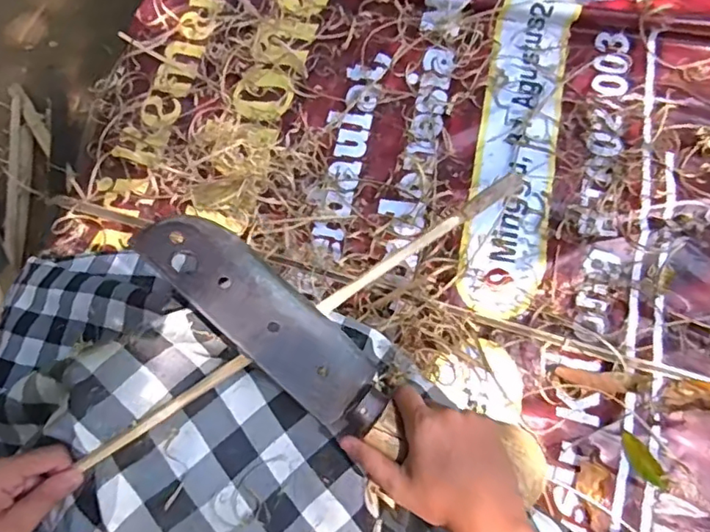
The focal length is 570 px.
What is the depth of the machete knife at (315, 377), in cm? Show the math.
Edges: (136, 236), (534, 503)
True size parallel to the image plane ≈ 38.1 cm
Apparent size = √((534 − 136)² + (503 − 236)²) = 479 px
Distance = focal length × true size ÷ apparent size = 570 × 38.1 ÷ 479 = 45.3 cm
